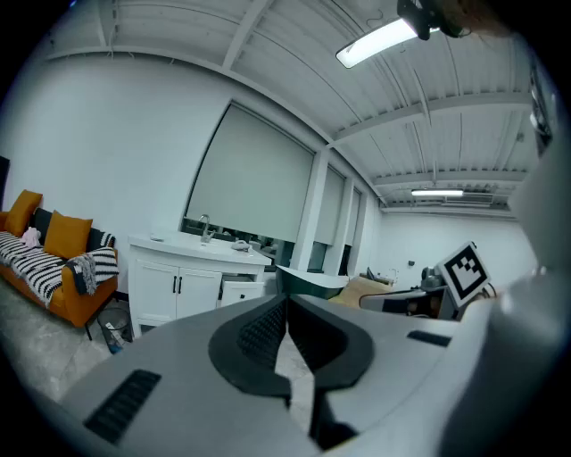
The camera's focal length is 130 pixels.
- line length point 227,288 to the drawer at 239,287: 0.1 m
- distance camera to the drawer at 239,287: 0.9 m
- which nearer point 384,220 vs point 227,288: Point 227,288
- farther item, point 272,289 vs point 206,258: Point 272,289
- sensor-to-point 384,207 distance: 3.9 m
